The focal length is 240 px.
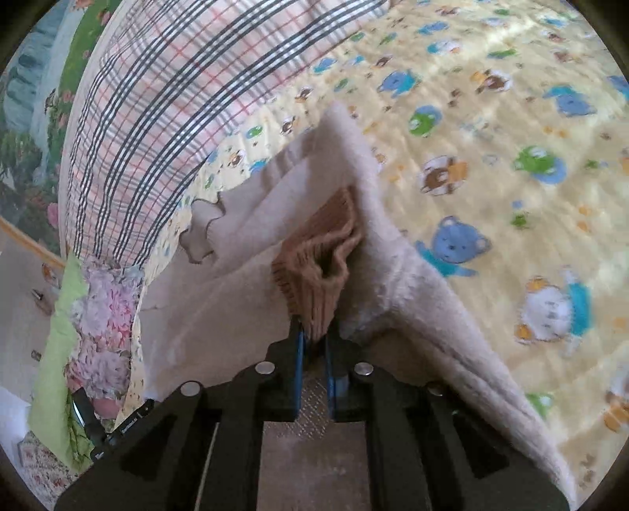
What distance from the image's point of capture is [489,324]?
0.072 meters

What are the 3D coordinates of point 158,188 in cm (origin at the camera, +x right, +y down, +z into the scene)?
(-31.0, -14.7, 39.8)

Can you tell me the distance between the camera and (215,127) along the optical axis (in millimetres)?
333

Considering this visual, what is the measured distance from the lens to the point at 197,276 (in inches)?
10.52

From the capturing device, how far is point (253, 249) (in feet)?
0.631

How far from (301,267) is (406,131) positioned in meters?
0.118

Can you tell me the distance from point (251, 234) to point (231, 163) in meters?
0.164

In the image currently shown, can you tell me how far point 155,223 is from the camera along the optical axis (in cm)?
46.5

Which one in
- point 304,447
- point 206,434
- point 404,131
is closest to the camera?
point 206,434

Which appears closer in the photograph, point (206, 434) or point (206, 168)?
point (206, 434)

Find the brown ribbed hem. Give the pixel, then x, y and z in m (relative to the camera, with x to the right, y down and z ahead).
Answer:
(319, 271), at (0.002, 0.004, 0.105)

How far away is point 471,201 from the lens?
0.096m

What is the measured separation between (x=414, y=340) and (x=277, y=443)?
0.117 m

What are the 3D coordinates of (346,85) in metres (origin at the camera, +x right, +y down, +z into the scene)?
(0.034, -0.181, 0.200)

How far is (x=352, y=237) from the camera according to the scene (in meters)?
0.105

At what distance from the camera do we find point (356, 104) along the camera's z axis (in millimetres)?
179

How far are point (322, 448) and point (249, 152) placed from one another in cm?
31.9

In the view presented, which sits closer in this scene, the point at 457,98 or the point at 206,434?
the point at 206,434
